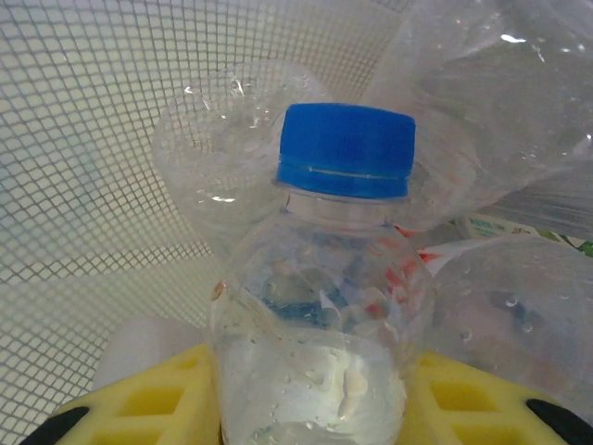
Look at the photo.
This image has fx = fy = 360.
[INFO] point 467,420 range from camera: 6 cm.
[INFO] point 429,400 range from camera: 6 cm.
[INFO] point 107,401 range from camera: 7 cm.
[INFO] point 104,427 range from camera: 6 cm.
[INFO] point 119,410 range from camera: 6 cm.
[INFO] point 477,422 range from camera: 6 cm.
